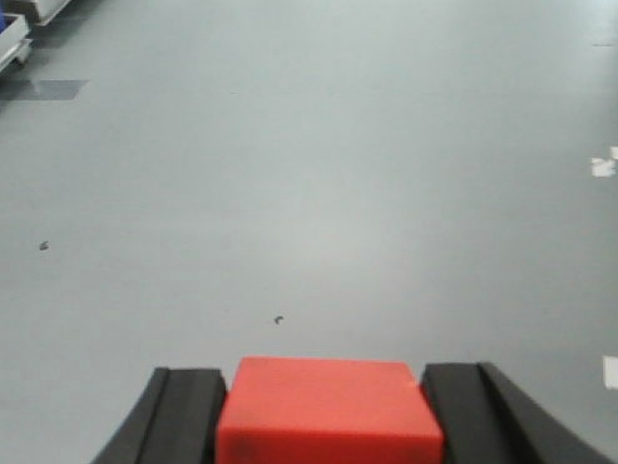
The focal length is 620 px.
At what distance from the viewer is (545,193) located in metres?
1.550

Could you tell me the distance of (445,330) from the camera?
1.304 metres

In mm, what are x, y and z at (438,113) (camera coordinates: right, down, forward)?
(411, -378, 1976)

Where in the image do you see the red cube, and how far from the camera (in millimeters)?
[327, 462], 100 millimeters

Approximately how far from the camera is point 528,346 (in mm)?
1281

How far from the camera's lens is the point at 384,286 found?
54.17 inches

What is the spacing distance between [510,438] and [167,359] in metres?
1.281

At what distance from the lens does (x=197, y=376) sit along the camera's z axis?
0.377ft

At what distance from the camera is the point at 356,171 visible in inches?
69.78

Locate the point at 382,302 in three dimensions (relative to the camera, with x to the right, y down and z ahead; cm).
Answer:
(16.5, 15.8, 137.7)

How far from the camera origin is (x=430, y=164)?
175.7 centimetres

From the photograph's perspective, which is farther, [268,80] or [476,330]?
[268,80]

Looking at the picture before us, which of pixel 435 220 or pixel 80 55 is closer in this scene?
pixel 435 220

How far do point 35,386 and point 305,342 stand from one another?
0.574 meters

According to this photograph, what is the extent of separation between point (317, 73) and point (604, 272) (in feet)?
4.246

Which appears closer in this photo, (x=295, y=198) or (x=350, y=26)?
(x=295, y=198)

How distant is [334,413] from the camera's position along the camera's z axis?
0.341 feet

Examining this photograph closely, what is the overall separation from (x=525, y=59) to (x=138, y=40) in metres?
1.672
